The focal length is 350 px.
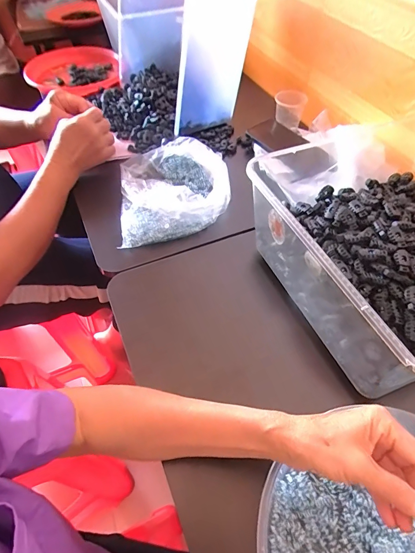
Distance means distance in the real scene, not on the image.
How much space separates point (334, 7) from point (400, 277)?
552 mm

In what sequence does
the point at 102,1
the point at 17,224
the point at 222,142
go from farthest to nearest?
the point at 102,1
the point at 222,142
the point at 17,224

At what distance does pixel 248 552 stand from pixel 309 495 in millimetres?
90

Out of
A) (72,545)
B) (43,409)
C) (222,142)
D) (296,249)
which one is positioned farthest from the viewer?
(222,142)

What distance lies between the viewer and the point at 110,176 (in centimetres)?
65.3

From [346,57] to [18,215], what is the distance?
2.218ft

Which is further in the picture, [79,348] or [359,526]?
[79,348]

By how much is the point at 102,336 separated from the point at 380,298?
893mm

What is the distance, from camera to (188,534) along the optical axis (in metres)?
0.358

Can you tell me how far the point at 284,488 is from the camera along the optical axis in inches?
12.76

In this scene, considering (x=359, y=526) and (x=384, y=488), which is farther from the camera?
(x=359, y=526)

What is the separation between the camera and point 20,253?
0.533m

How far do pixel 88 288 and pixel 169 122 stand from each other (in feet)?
1.243

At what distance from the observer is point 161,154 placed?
24.86 inches

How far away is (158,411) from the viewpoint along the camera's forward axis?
1.041 ft

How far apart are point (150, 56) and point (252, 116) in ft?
1.120

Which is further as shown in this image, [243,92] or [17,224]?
[243,92]

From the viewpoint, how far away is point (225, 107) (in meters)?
0.715

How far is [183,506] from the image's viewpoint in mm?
367

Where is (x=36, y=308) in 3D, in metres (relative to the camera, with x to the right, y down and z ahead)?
(-0.360, 0.068, 0.727)

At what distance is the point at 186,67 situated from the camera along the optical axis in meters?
0.608

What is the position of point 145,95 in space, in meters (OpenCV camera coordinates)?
(-0.134, -0.389, 0.744)

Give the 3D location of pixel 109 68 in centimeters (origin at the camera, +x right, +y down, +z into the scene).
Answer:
(-27.1, -57.3, 95.2)
